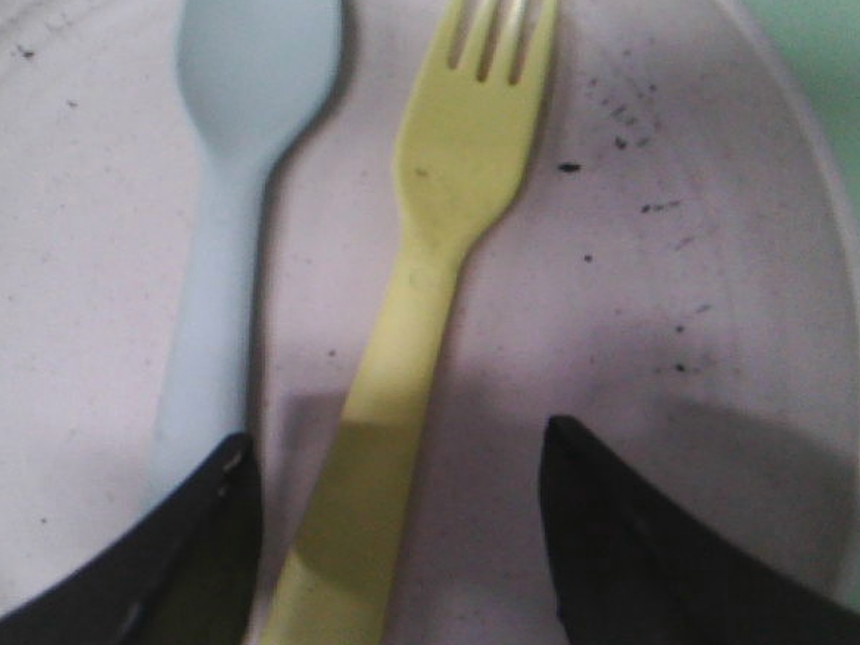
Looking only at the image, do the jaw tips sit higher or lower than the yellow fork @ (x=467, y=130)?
lower
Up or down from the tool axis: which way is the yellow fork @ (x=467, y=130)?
up
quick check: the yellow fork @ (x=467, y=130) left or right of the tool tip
right
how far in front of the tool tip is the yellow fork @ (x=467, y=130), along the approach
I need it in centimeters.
3.6 centimeters
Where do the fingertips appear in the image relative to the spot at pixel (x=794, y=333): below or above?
below
